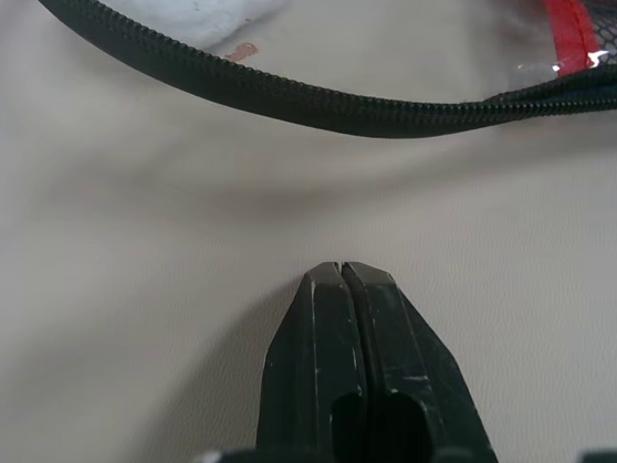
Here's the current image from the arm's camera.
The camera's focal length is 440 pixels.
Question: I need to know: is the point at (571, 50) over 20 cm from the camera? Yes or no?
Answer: no

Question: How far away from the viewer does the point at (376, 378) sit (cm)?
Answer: 6.4 cm

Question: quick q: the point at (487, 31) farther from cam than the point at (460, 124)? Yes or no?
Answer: yes

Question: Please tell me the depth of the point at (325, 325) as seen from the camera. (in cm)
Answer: 7.0 cm

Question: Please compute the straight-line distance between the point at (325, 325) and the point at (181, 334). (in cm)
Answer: 4.3 cm

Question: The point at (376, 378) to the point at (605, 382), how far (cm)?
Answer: 6.4 cm

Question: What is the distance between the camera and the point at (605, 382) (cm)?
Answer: 9.4 cm

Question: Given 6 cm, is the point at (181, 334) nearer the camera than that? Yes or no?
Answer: no

